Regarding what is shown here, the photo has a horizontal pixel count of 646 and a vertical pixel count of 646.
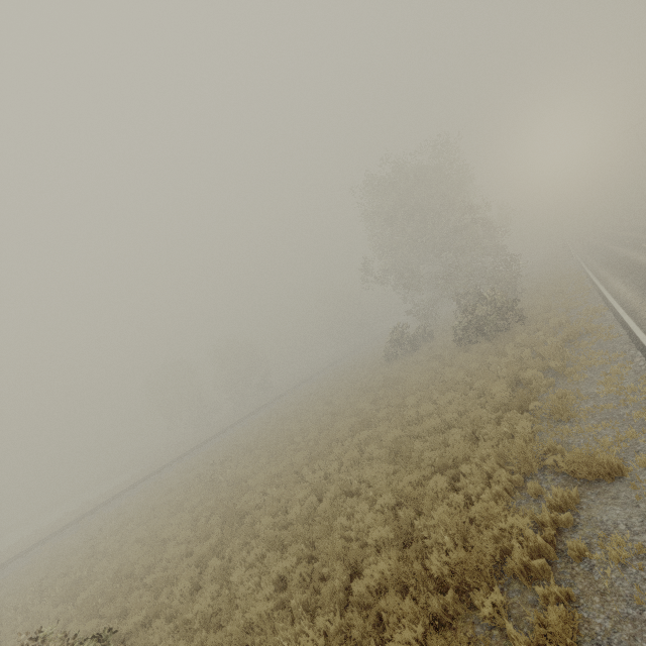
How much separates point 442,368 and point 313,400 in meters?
14.2

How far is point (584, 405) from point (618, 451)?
239 centimetres

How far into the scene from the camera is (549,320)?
54.1 ft

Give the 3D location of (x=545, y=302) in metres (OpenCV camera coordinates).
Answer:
(13.98, -1.30, 20.28)

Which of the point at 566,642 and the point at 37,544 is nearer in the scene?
the point at 566,642

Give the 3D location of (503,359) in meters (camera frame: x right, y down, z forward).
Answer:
(7.85, 1.60, 14.07)

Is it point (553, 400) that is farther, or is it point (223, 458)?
point (223, 458)

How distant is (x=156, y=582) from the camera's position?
9.74 m

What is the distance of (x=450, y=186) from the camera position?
32.0 metres

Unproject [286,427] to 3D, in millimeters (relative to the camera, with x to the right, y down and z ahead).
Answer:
(-2697, 7646, 23641)

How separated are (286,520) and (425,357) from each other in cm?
1574

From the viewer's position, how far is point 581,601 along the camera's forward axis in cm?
431

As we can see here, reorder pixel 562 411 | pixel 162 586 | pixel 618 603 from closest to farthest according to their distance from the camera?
pixel 618 603
pixel 562 411
pixel 162 586

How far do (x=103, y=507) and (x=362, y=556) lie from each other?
29812 mm

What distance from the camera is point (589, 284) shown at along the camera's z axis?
21.9 m

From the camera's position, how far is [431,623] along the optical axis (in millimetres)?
5207

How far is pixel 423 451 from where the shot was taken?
10.8 m

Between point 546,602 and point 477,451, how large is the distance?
4.15 m

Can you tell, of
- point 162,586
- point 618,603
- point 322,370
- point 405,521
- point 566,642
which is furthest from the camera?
point 322,370

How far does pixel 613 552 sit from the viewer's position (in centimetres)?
453
